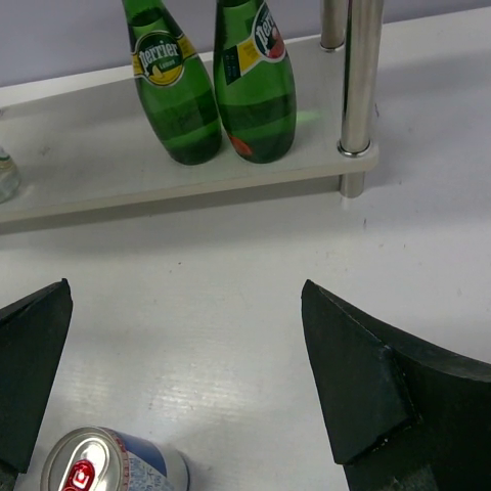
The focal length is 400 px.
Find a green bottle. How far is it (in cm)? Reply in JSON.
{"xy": [253, 71], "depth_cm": 30.5}
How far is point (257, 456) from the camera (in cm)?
32.0
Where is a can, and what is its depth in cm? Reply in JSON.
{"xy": [95, 457], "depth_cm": 22.4}
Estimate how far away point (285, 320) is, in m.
0.370
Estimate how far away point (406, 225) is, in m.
0.386
